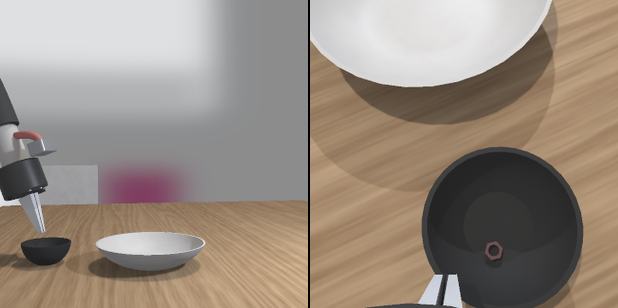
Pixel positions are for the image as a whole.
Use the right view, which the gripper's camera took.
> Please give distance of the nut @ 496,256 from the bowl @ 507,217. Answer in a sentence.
The nut @ 496,256 and the bowl @ 507,217 are 25 millimetres apart.
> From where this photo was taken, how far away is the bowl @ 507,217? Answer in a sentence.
The distance from the camera to the bowl @ 507,217 is 175 millimetres.
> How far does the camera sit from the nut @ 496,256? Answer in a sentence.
The nut @ 496,256 has a depth from the camera of 164 millimetres.
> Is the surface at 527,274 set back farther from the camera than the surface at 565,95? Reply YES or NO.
NO
